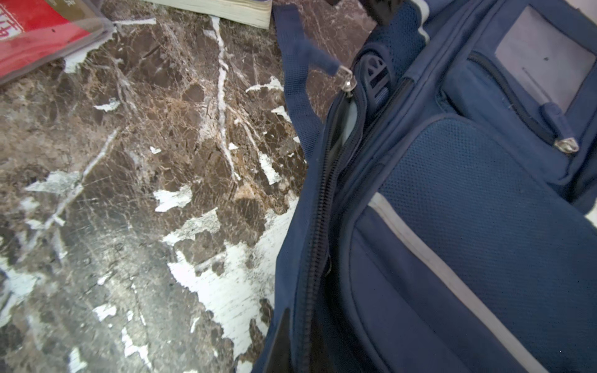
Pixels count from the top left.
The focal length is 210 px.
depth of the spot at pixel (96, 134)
143 mm
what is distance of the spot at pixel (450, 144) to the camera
131 mm
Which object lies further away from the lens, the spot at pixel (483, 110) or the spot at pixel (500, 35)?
the spot at pixel (500, 35)
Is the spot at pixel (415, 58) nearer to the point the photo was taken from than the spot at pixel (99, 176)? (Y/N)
N
